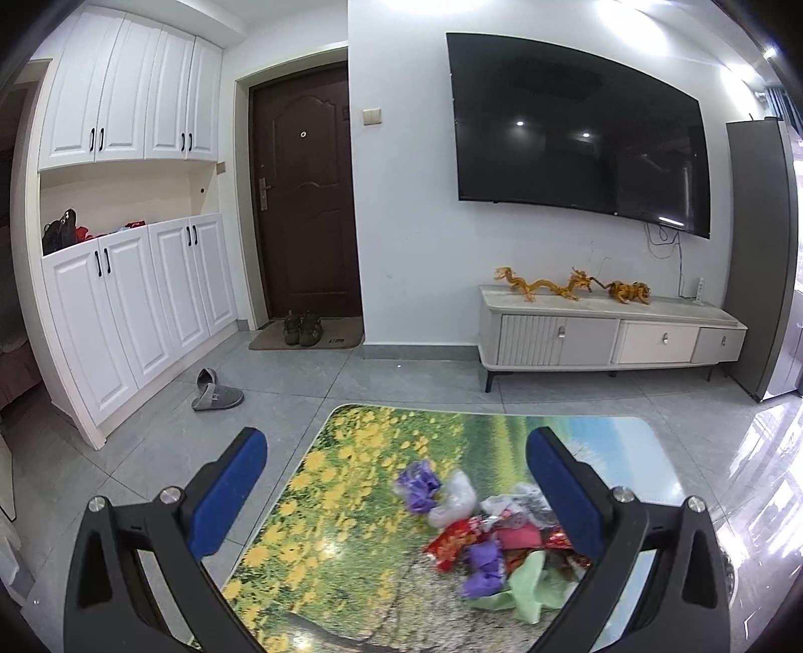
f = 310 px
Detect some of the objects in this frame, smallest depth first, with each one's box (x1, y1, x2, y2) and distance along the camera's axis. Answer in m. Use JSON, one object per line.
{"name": "purple plastic wrapper", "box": [463, 540, 506, 599], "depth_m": 0.233}
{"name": "red snack wrapper", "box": [542, 527, 573, 550], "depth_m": 0.238}
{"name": "red snack wrapper", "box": [423, 517, 484, 573], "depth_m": 0.257}
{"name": "white plastic bag", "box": [428, 470, 477, 529], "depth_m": 0.307}
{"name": "purple plastic wrapper", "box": [394, 460, 442, 515], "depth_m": 0.333}
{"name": "white tv cabinet", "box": [479, 285, 747, 392], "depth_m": 1.144}
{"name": "golden dragon figurine", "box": [590, 277, 650, 304], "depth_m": 1.180}
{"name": "golden dragon figurine", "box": [494, 266, 592, 302], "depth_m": 1.230}
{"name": "gray slipper", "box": [191, 383, 244, 411], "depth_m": 1.253}
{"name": "gray slipper", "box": [197, 368, 217, 394], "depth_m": 1.415}
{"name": "dark shoe", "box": [300, 311, 323, 347], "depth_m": 1.903}
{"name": "dark shoe", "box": [283, 313, 302, 345], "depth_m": 1.922}
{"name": "brown doormat", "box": [249, 317, 364, 350], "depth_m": 2.013}

